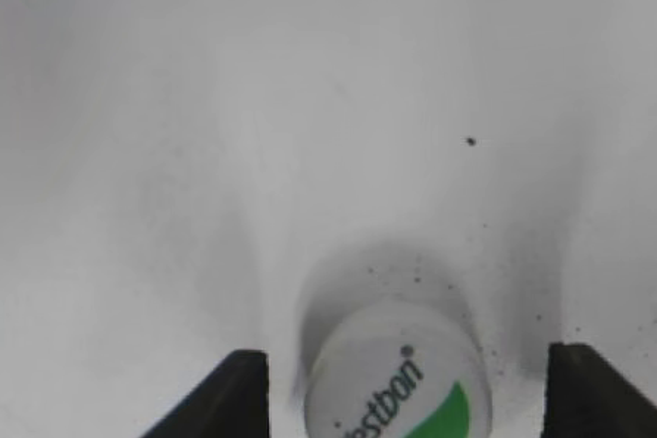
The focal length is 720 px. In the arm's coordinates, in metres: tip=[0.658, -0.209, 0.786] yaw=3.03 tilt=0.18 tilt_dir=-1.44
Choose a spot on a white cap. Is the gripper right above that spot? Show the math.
White cap: at (400, 416)
Going straight down, the gripper lands at: (409, 401)
Error right in the image ≈ -0.001 m
Error up in the image ≈ 0.002 m
Image right, in the arm's axes = (cos(yaw), sin(yaw)) = (cos(3.03), sin(3.03)) = (-0.994, 0.111)
Image up, in the arm's axes = (-sin(yaw), cos(yaw)) = (-0.111, -0.994)
Move = error right × image right + error up × image up = -0.001 × (-0.994, 0.111) + 0.002 × (-0.111, -0.994) = (0.001, -0.002) m
Goal = tip + move = (0.658, -0.209) + (0.001, -0.002) = (0.659, -0.211) m
Length of the move = √(0.001² + (-0.002)²) = 0.002 m
Lined up (within 0.02 m)? 0.002 < 0.02, so yes
